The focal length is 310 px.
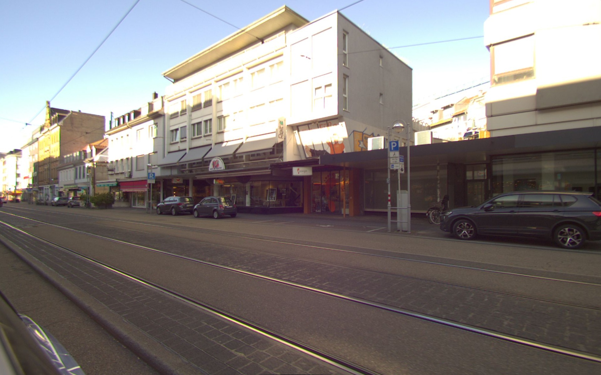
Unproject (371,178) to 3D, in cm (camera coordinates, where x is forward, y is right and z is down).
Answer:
(2057, 498, -50)

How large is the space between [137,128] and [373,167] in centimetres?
3184

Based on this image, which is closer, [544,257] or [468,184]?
[544,257]

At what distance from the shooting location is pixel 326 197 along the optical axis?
22.5 metres

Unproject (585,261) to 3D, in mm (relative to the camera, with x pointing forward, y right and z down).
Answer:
(7099, 6588, 1648)

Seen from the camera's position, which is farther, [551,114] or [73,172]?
[73,172]

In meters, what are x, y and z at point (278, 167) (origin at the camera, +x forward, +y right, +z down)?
(20.87, -1.19, -1.20)

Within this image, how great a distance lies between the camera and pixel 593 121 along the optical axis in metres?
11.8

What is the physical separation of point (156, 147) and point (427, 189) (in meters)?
29.5

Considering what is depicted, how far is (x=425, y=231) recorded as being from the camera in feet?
42.5

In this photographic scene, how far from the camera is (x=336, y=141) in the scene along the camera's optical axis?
20875 mm

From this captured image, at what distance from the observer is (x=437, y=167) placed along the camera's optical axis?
16.0 metres

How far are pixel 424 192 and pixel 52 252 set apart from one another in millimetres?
17237

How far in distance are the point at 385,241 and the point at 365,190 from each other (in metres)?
10.8

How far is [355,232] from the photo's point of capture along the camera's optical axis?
13.1m

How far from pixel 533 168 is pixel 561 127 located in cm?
388

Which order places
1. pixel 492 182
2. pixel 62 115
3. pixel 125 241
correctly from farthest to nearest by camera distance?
1. pixel 62 115
2. pixel 492 182
3. pixel 125 241

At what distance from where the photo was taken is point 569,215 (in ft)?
29.4

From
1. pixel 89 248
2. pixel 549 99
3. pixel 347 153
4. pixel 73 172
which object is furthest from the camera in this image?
pixel 73 172

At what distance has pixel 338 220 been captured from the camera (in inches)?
736

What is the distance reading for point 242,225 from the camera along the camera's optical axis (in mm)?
17084

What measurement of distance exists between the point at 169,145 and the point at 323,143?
20.4 metres

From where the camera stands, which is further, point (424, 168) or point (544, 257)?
point (424, 168)
